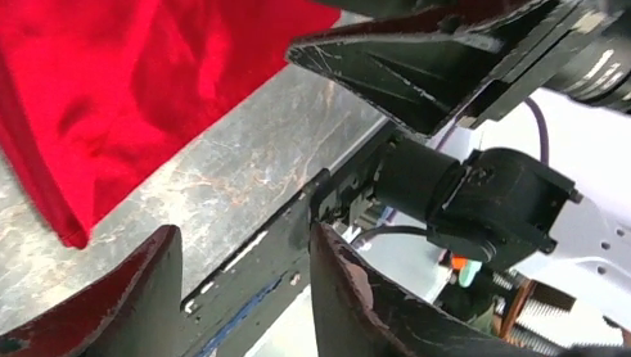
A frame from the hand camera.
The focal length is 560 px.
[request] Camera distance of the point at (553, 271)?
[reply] 429 mm.
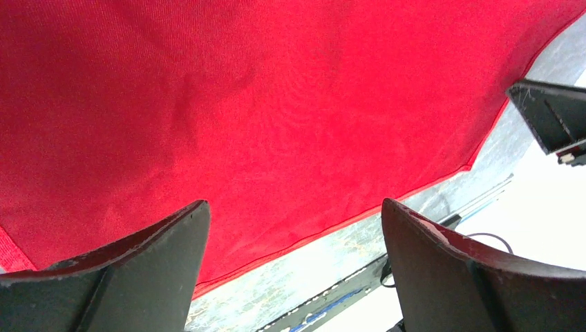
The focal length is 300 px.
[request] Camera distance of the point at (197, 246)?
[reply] 128 mm.
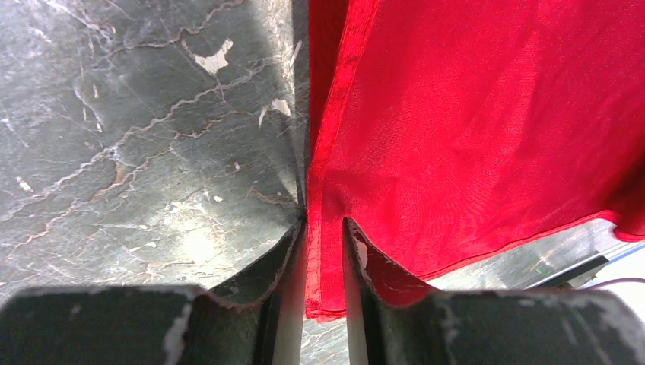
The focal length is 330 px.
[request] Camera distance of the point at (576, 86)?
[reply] 158 mm.
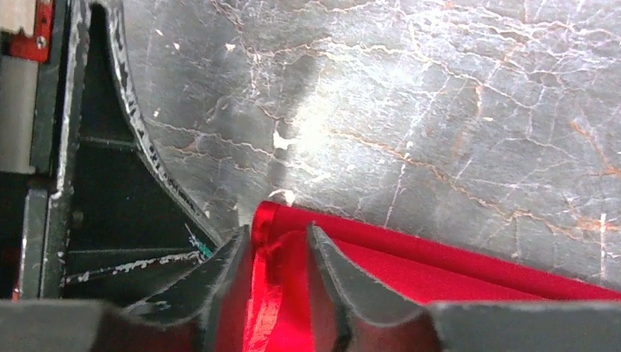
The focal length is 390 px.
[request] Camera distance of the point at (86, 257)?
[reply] 113 mm.
